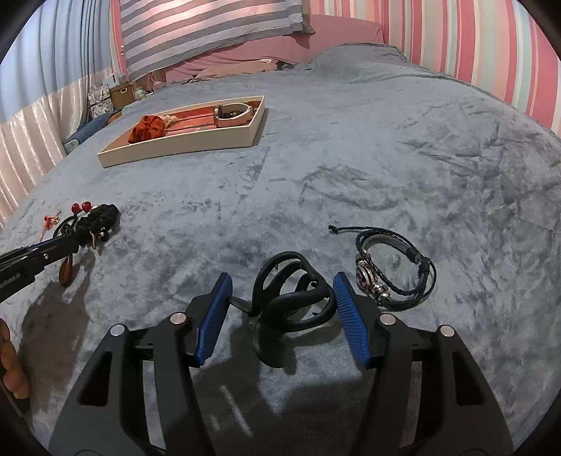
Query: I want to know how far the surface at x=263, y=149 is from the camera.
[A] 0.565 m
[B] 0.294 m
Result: [B] 0.294 m
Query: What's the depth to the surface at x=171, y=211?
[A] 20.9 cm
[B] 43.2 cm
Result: [A] 20.9 cm
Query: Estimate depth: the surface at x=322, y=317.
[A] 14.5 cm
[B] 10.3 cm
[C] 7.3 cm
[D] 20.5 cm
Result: [B] 10.3 cm
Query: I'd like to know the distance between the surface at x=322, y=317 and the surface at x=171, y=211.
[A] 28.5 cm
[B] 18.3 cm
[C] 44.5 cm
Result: [B] 18.3 cm
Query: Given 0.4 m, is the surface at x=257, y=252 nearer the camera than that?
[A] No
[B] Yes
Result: [B] Yes
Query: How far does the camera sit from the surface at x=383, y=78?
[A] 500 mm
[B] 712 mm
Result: [A] 500 mm
